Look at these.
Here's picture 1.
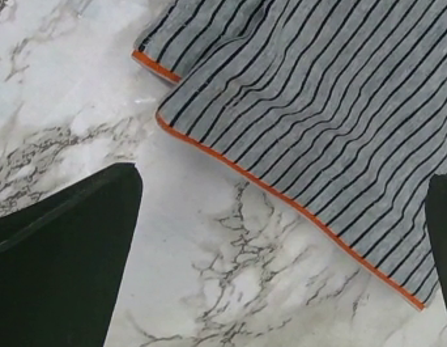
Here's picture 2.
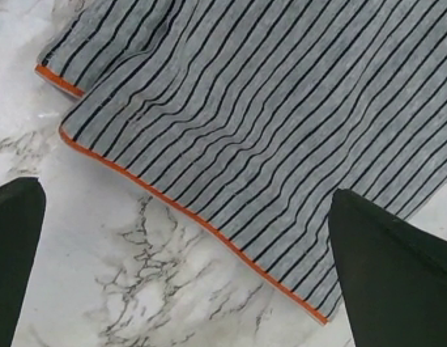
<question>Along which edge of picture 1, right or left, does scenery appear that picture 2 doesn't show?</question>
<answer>left</answer>
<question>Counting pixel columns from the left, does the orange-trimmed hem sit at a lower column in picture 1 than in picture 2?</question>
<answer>no</answer>
